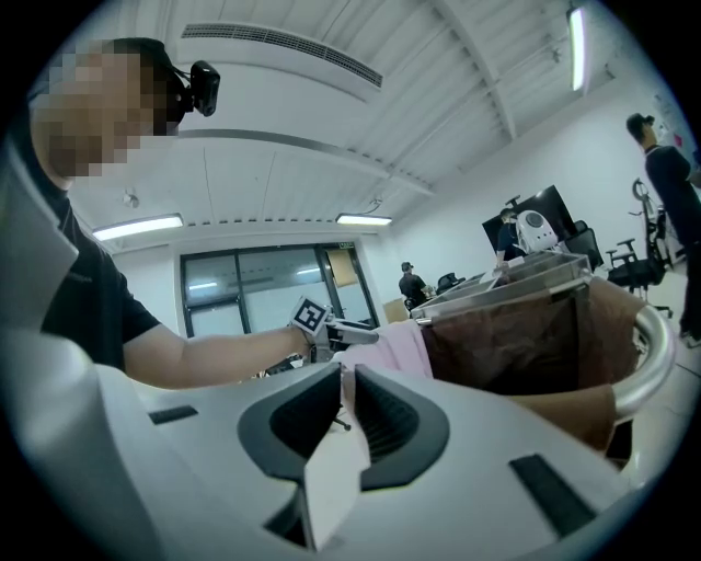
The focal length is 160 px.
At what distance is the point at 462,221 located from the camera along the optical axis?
8.906 feet

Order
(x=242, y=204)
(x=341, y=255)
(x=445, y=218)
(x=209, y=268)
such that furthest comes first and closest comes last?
(x=341, y=255) → (x=445, y=218) → (x=209, y=268) → (x=242, y=204)

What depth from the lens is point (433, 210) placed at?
10.249 feet

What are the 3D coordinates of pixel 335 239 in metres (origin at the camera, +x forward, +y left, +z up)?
(3.681, 0.302, 0.901)

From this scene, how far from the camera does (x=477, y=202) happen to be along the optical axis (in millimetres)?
2422

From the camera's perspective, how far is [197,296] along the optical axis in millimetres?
2158

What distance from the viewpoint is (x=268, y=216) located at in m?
2.518

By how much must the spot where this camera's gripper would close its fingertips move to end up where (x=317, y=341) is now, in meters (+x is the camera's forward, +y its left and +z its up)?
(0.232, 0.061, -0.080)

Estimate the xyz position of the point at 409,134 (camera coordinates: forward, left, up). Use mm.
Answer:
(1677, -783, 1891)

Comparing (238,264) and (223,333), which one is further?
(238,264)

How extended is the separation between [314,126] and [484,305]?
1671 millimetres

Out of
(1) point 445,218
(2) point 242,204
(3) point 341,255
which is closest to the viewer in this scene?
(2) point 242,204

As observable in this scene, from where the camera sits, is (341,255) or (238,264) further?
(341,255)

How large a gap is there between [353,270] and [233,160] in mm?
3026

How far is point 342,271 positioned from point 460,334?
132.95 inches

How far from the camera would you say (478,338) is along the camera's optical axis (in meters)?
0.308

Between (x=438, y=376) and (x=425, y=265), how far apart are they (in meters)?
3.486

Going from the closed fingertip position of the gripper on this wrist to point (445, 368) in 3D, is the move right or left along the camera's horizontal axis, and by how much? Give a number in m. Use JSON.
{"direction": "right", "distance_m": 0.266}

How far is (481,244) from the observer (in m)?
2.531

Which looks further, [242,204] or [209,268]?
[209,268]

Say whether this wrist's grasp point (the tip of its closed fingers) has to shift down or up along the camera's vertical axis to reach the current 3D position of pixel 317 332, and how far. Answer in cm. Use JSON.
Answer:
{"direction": "down", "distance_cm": 5.9}

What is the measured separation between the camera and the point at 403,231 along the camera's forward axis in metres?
3.793

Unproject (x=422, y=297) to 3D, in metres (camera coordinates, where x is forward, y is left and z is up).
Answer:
(2.776, -1.296, -0.326)

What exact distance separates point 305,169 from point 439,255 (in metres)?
2.975

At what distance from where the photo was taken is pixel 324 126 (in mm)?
1118

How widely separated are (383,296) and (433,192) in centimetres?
247.6

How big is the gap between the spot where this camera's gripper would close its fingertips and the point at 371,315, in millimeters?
3775
